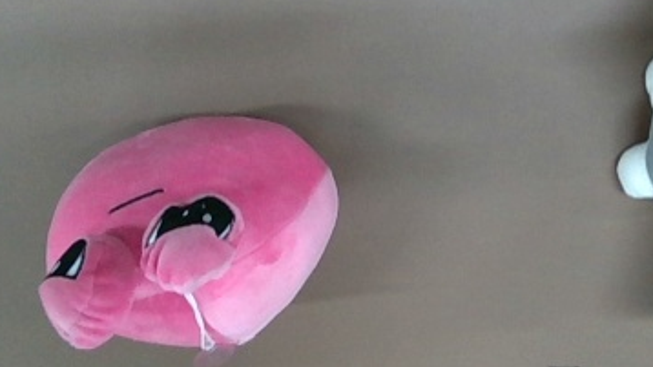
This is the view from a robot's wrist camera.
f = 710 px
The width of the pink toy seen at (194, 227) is 16.6 cm.
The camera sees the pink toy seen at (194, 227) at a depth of 34.9 cm.
